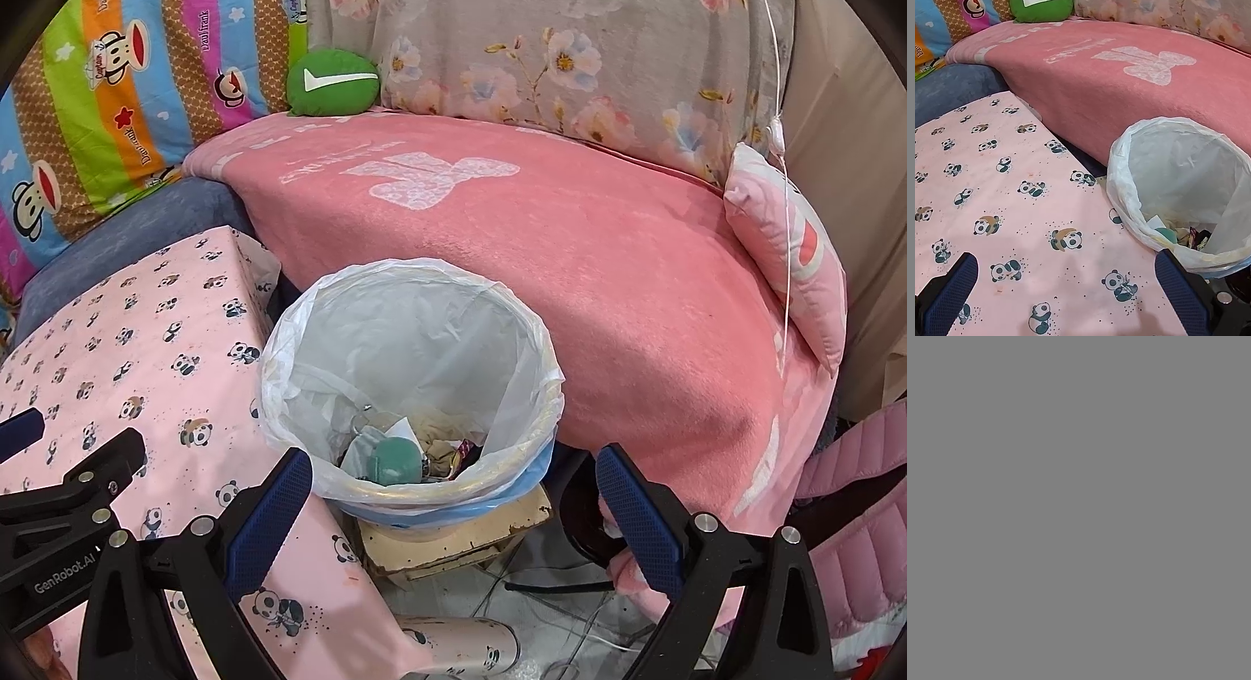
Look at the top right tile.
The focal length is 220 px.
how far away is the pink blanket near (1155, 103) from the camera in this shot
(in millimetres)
404 millimeters
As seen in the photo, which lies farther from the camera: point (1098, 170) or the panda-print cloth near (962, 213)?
Point (1098, 170)
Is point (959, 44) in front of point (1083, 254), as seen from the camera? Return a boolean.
False
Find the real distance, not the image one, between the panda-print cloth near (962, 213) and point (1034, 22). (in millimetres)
1168 millimeters
